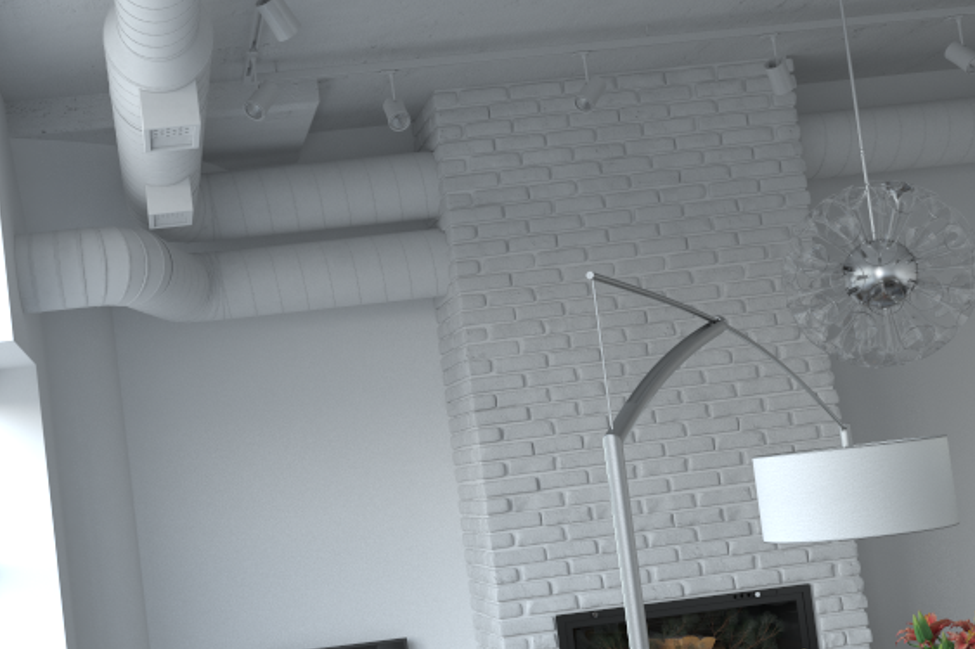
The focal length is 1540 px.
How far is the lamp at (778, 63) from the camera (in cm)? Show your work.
Endpoints: (772, 35), (782, 96)
Real span ≈ 25.2 cm
Apparent span = √((782 − 772)² + (96 − 35)²) = 62 px
Depth = focal length × real span ÷ apparent span = 1540 × 25.2 ÷ 62 = 625.9 cm
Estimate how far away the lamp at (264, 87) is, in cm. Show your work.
Endpoints: (256, 52), (250, 119)
Real span ≈ 25.0 cm
Apparent span = √((256 − 250)² + (119 − 52)²) = 67 px
Depth = focal length × real span ÷ apparent span = 1540 × 25.0 ÷ 67 = 574.6 cm
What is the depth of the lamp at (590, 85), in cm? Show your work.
Endpoints: (586, 52), (579, 110)
Real span ≈ 23.7 cm
Apparent span = √((586 − 579)² + (110 − 52)²) = 58 px
Depth = focal length × real span ÷ apparent span = 1540 × 23.7 ÷ 58 = 629.3 cm
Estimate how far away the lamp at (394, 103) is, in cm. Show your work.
Endpoints: (388, 74), (408, 128)
Real span ≈ 23.3 cm
Apparent span = √((408 − 388)² + (128 − 74)²) = 58 px
Depth = focal length × real span ÷ apparent span = 1540 × 23.3 ÷ 58 = 618.7 cm
